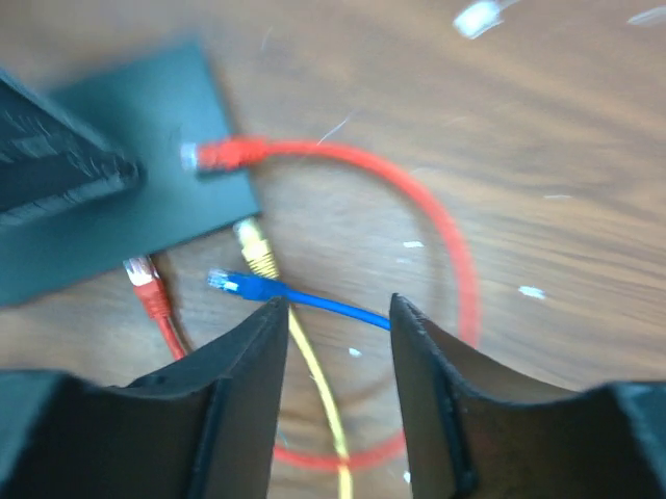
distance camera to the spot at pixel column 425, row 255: 24.8 cm
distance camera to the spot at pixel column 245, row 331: 10.7 cm
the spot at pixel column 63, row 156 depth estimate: 17.0 cm
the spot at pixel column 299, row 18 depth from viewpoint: 24.0 cm
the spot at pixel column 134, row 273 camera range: 21.7 cm
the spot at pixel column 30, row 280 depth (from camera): 20.5 cm
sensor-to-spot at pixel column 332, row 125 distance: 24.2 cm
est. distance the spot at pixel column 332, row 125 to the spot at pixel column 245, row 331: 16.8 cm
